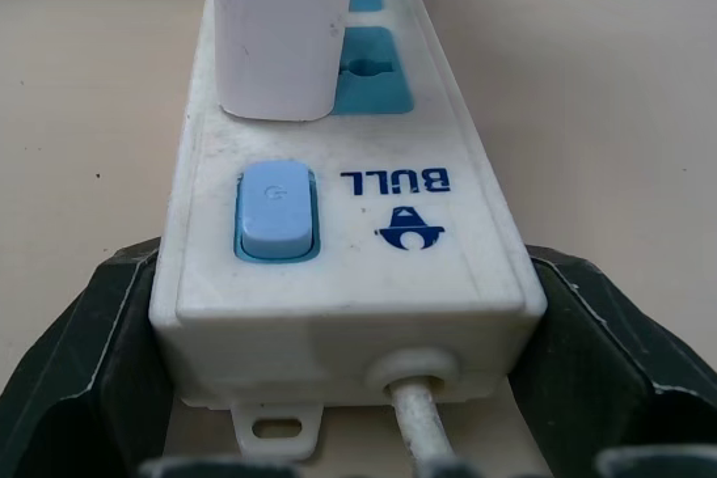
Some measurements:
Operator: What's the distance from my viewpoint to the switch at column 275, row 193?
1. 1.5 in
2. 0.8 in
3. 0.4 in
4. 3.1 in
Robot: 4
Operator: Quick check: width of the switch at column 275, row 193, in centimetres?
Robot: 1.1 cm.
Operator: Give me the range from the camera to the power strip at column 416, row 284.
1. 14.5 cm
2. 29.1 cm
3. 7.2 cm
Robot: 3
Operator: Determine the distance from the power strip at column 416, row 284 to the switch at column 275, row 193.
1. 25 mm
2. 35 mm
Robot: 1
